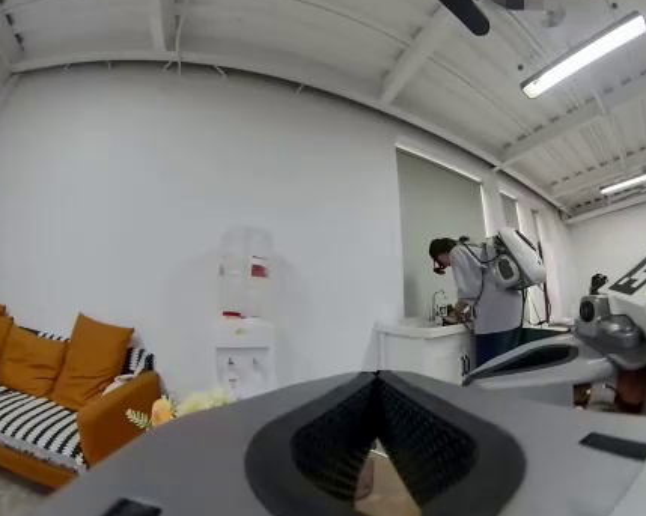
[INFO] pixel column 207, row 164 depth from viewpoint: 1.5 m
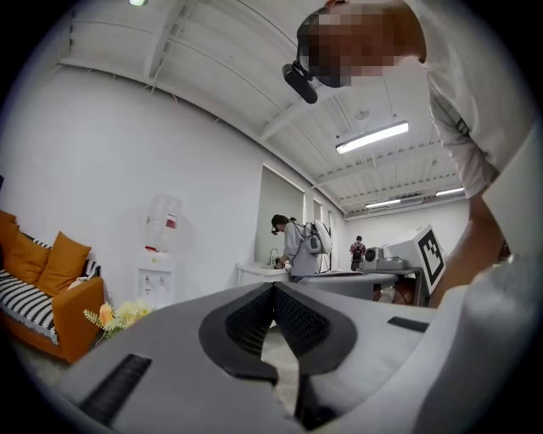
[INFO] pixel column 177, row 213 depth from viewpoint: 1.0 m
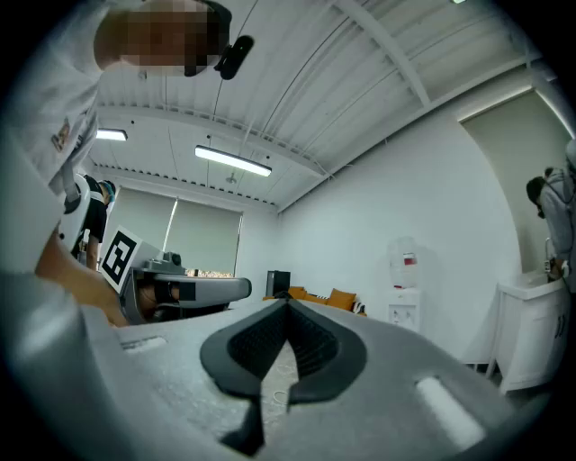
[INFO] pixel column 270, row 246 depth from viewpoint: 3.7 m
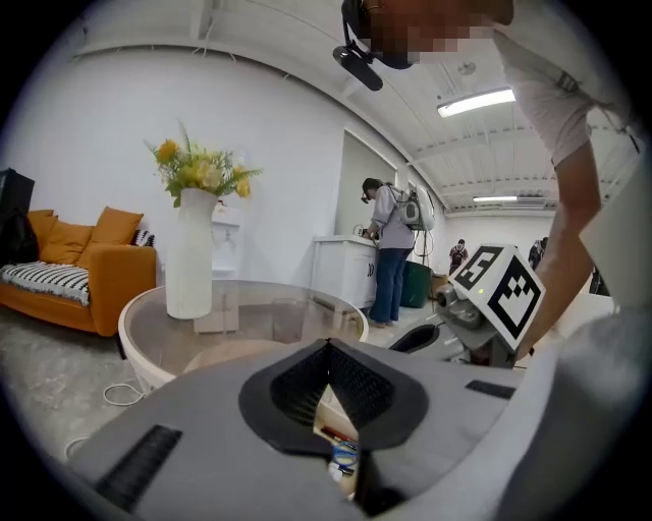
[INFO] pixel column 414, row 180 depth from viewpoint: 3.1 m
